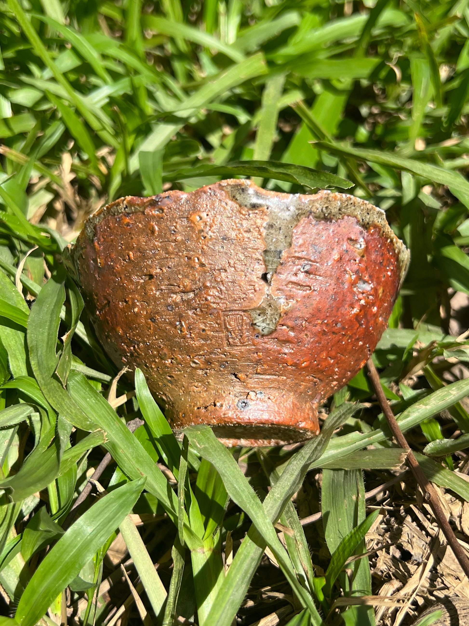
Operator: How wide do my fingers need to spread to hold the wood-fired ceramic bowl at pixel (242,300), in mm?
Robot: 85 millimeters
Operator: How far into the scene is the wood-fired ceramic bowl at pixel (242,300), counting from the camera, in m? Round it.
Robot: 0.19 meters
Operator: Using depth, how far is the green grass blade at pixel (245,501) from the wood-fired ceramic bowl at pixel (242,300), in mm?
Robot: 54 millimeters
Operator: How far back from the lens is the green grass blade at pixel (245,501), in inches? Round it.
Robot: 8 inches
